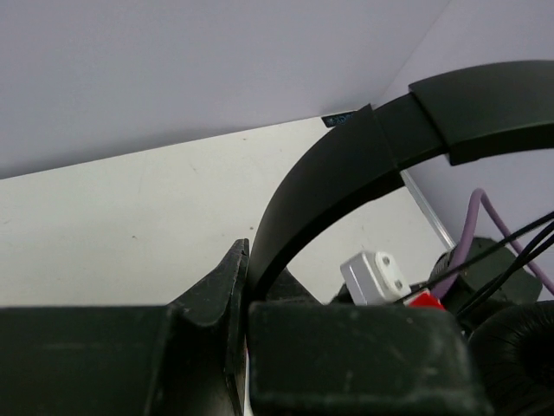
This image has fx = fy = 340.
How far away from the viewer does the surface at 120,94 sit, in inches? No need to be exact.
About 21 inches
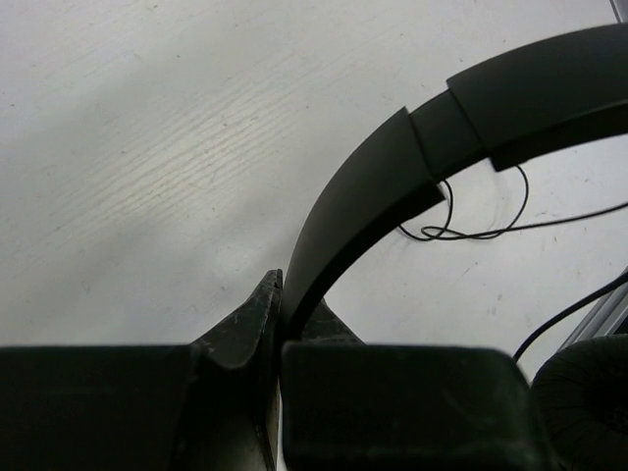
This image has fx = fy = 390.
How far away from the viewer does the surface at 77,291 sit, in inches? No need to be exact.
About 10 inches
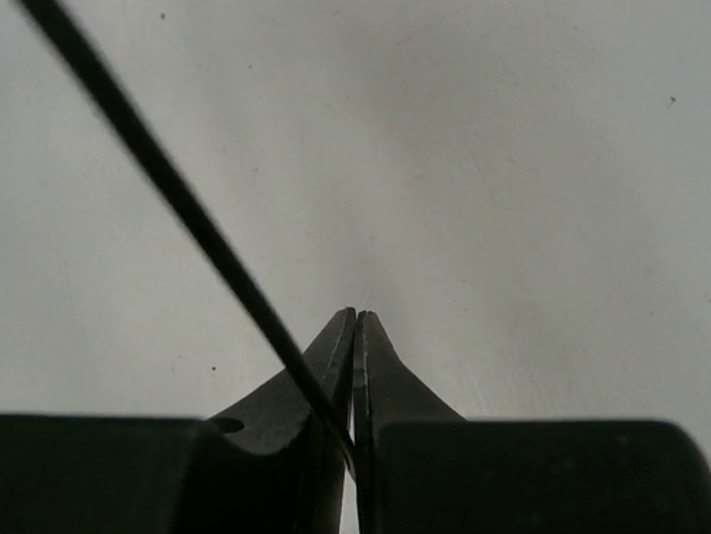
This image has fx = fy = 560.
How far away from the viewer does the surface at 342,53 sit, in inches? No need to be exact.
About 17 inches
